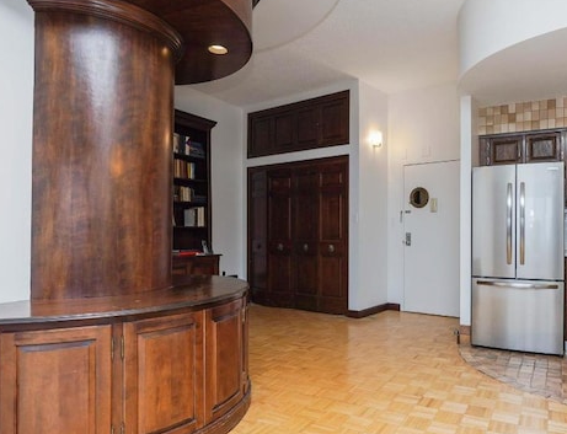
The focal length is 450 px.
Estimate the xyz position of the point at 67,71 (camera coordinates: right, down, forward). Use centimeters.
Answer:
(-113, -76, 241)

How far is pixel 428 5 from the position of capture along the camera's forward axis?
155 inches

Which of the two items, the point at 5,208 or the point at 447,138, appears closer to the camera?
the point at 5,208

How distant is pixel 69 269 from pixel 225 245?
4.53m

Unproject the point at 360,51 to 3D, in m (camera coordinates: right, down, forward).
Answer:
(0.85, -1.81, 4.94)

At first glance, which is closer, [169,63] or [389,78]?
[169,63]

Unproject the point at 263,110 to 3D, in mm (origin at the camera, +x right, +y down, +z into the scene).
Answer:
(-297, -1648, 7013)

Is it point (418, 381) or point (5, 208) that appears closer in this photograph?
point (5, 208)

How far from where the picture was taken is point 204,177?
6218 mm

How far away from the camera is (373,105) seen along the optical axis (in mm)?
6176

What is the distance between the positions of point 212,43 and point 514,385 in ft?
10.8

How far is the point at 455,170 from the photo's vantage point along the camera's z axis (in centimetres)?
585

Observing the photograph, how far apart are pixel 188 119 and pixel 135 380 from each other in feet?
14.3

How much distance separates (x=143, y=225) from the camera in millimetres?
2593

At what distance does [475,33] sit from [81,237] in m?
3.35

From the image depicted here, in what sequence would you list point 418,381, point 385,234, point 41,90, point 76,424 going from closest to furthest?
point 76,424 → point 41,90 → point 418,381 → point 385,234

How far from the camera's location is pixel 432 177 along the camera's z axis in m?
6.05

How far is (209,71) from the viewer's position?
11.5ft

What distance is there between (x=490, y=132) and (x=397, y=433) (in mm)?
3684

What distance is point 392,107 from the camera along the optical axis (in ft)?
21.3

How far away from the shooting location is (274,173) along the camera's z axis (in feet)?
22.3

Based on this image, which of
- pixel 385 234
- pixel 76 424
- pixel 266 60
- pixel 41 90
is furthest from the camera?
pixel 385 234

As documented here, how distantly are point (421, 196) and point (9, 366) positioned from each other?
529 centimetres
